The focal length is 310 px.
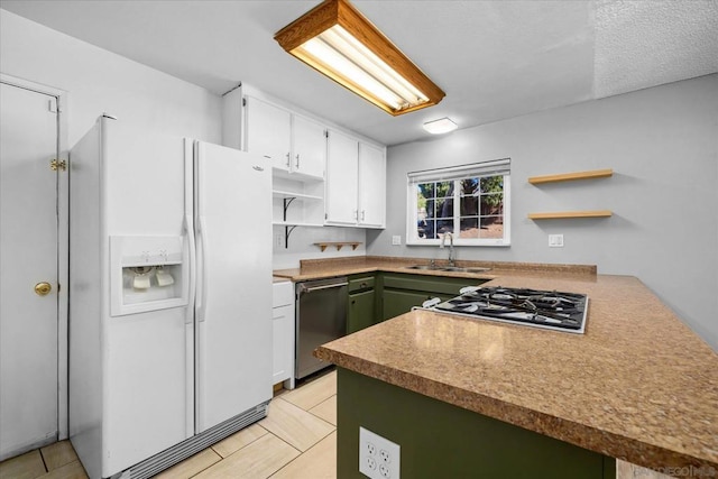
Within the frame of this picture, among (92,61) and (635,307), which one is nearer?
(635,307)

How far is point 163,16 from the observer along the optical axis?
1.76 metres

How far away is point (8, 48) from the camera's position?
1749 mm

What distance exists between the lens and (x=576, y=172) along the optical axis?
9.18 ft

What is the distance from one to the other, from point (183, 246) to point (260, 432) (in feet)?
4.12

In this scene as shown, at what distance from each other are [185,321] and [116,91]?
65.4 inches

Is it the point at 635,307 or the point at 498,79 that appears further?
the point at 498,79

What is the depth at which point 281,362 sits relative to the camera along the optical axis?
8.02ft

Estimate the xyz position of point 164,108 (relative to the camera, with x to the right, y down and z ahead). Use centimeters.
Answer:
(-146, -98, 236)

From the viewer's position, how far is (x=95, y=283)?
5.05 feet

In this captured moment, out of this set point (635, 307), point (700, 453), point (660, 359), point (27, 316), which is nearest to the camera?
point (700, 453)

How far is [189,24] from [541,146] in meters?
2.98

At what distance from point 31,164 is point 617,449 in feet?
9.10

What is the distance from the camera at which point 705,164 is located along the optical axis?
7.53 feet

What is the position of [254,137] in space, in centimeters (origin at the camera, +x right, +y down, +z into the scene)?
(-84, -82, 251)

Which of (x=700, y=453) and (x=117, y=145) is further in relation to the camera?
(x=117, y=145)

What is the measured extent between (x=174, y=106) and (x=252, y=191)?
108 cm

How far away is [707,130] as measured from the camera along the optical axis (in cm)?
230

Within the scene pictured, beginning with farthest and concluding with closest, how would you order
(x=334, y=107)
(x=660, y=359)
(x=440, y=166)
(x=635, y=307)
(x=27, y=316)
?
(x=440, y=166)
(x=334, y=107)
(x=27, y=316)
(x=635, y=307)
(x=660, y=359)

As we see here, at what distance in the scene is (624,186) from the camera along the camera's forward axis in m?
2.59

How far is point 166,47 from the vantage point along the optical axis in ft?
6.70

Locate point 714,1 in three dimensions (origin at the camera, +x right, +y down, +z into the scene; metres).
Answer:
(1.79, -1.20, 1.58)

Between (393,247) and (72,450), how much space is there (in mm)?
3221
